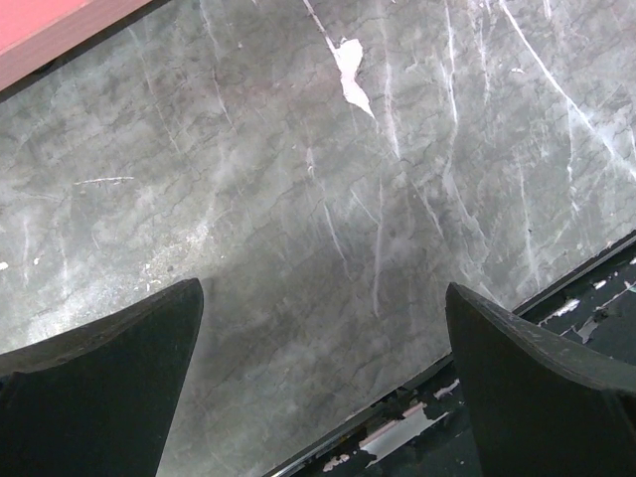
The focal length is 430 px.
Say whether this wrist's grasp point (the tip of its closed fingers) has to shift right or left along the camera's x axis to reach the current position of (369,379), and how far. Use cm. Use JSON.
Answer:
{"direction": "right", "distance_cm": 1.9}

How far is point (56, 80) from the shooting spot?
0.165 m

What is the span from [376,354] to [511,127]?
0.114 metres

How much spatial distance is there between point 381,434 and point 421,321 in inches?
1.90

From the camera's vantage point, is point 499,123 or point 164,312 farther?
point 499,123

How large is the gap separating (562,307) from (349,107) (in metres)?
0.126

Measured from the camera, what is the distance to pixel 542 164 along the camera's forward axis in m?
0.184

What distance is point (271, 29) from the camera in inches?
6.88

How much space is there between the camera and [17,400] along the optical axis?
67 mm

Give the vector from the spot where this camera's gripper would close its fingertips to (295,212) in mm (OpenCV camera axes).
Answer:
(-10, -29, 23)

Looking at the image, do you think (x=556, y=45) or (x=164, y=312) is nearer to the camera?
(x=164, y=312)

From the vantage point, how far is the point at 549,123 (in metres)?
0.186

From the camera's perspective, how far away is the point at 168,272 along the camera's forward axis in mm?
166

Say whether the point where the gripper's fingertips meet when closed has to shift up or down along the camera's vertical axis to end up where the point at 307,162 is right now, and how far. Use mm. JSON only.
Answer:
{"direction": "up", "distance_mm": 49}

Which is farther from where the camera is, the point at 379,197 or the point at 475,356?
the point at 379,197

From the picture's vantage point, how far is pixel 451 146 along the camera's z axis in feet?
0.592

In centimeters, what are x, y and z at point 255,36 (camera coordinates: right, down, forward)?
(-2.5, -8.1, 17.4)

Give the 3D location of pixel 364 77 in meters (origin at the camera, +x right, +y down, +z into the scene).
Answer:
(0.019, -0.067, 0.178)

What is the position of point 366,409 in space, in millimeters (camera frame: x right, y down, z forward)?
(20, 69, 172)

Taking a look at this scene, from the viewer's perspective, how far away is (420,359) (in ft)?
0.573

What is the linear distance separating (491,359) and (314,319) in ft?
0.266

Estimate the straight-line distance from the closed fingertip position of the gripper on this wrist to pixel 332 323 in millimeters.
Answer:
28

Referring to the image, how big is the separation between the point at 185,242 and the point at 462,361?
109 mm

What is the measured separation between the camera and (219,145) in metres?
0.170

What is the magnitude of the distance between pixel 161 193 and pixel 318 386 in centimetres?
9.7
